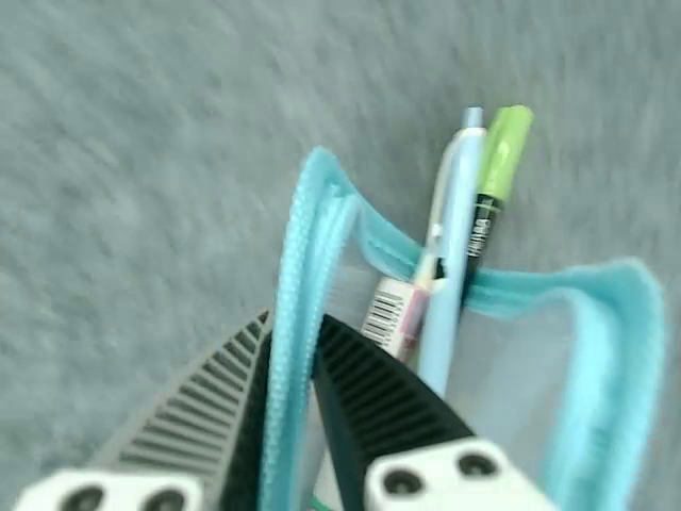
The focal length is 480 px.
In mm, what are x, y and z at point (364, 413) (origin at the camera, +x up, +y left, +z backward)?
(-30, -5, -94)

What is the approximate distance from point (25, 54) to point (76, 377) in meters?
0.10

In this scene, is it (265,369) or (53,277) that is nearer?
(265,369)

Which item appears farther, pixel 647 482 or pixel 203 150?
pixel 647 482

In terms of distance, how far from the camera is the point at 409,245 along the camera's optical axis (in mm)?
168

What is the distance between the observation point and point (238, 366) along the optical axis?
0.11 meters

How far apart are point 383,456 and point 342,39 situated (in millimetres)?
136

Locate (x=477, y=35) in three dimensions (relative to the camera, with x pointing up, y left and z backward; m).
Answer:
(0.082, -0.051, -0.176)

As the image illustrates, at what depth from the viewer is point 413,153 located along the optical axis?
17.7 cm

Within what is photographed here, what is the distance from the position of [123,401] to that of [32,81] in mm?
105

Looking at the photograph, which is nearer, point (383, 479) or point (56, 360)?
point (383, 479)

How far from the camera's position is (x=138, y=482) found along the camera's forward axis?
0.237ft

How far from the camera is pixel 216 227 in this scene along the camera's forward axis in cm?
16.3

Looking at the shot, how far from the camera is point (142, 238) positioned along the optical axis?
158mm

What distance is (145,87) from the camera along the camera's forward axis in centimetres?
15.2

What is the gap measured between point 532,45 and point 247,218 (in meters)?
0.12

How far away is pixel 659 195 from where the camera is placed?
20.6cm

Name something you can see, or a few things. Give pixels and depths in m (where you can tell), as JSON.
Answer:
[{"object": "green marker", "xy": [501, 161]}, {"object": "pale-blue pen", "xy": [455, 254], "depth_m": 0.159}]
